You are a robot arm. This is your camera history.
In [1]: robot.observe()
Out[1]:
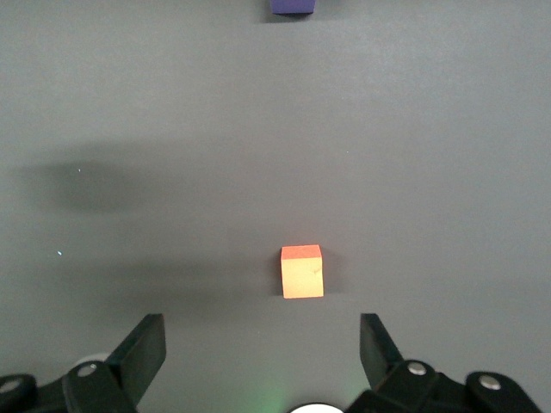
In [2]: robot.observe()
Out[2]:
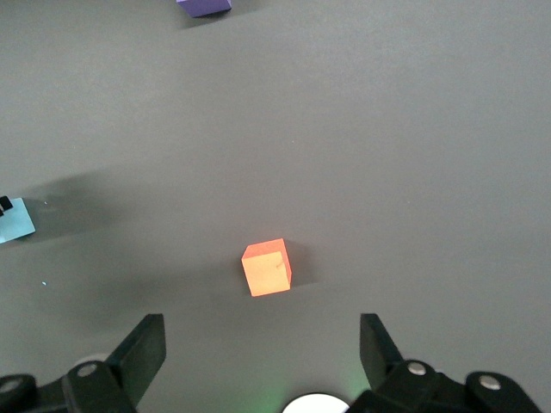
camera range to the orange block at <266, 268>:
495 millimetres
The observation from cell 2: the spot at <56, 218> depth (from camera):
565 millimetres
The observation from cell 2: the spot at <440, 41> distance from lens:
465 millimetres
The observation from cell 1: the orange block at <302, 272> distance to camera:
495 millimetres
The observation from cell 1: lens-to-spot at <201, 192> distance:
537 millimetres
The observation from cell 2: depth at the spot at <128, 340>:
126 millimetres
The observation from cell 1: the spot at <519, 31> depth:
477 millimetres
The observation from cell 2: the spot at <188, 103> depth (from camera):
508 millimetres
